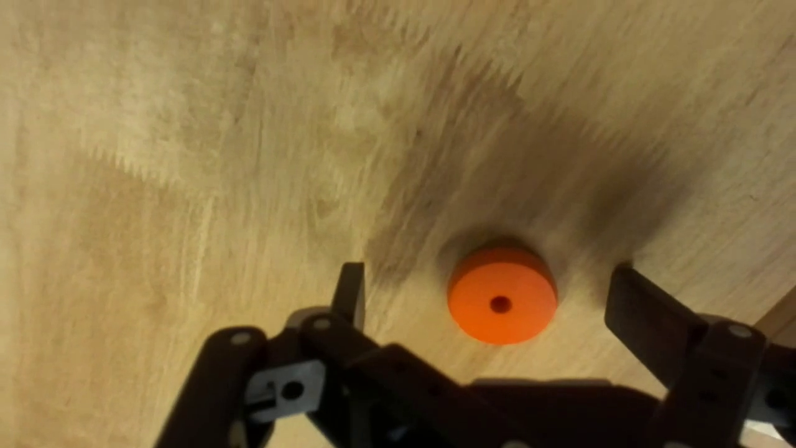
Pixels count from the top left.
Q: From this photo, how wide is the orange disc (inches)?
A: 1.4
